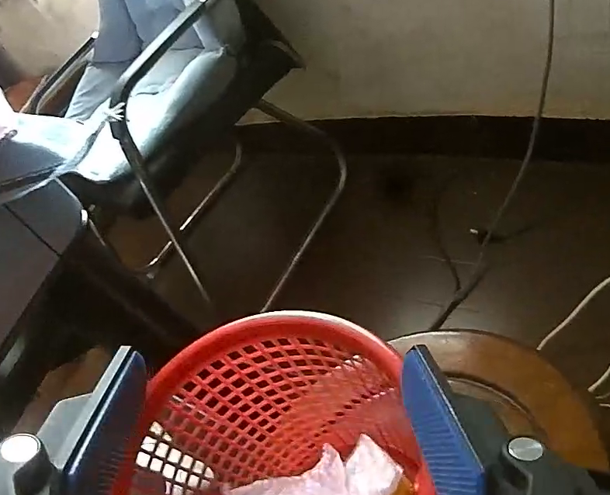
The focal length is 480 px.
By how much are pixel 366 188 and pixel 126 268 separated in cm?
85.7

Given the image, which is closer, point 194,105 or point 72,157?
point 72,157

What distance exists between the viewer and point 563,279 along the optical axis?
794 millimetres

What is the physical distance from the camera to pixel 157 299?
16.04 inches

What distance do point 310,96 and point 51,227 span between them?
95.0 cm

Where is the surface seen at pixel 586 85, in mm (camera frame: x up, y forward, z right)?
(307, 775, 553)

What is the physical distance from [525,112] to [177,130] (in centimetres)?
70.1

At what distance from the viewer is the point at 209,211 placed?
1373 mm

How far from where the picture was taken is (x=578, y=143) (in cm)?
88.0

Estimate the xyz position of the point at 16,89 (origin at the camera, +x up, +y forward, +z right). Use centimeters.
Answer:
(62.5, 157.1, -113.9)

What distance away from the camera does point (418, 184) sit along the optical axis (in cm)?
110.0

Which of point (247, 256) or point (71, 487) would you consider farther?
point (247, 256)

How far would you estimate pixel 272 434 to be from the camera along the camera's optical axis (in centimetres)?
33.0

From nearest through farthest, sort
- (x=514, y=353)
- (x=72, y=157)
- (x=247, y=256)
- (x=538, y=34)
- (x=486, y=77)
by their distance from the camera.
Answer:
(x=72, y=157), (x=514, y=353), (x=538, y=34), (x=486, y=77), (x=247, y=256)

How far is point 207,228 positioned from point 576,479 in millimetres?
1300

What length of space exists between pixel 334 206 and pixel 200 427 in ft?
2.942

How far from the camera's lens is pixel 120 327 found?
0.386 meters

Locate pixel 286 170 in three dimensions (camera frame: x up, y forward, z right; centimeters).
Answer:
(21.8, 133.6, -5.1)

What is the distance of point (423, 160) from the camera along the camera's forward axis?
3.732 ft

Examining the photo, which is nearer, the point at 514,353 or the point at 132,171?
the point at 514,353

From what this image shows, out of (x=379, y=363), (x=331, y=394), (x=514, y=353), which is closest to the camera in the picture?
(x=379, y=363)

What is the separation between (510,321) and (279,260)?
55.2 cm

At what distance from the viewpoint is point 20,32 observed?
1441 mm
